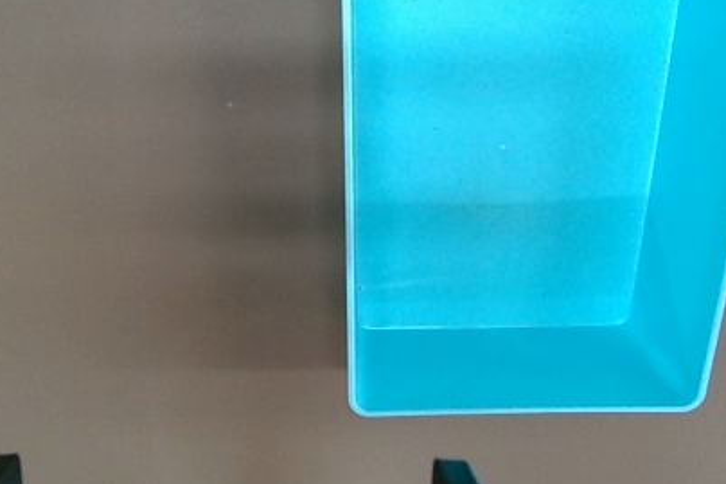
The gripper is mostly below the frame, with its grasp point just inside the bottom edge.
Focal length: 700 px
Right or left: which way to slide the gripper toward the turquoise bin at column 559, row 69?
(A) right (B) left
(A)
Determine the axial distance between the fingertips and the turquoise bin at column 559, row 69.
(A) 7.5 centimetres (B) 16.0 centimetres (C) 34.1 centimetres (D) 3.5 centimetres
(C)
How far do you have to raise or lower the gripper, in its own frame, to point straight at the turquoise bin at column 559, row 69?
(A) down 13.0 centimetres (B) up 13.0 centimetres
(B)
